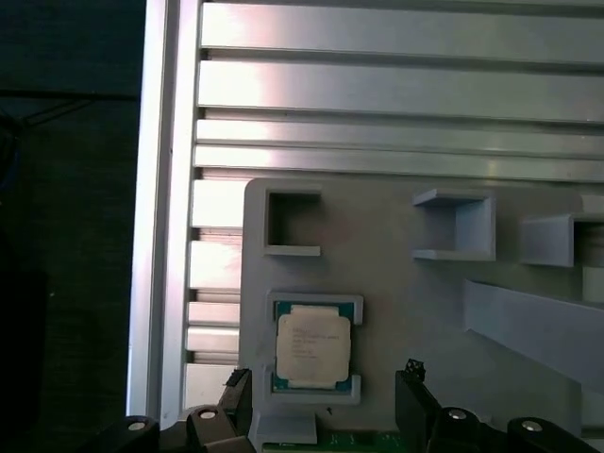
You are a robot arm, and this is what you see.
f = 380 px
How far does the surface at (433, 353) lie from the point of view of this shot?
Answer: 0.236 m
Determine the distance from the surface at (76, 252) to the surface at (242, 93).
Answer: 1.056 m
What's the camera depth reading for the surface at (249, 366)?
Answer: 0.234 m
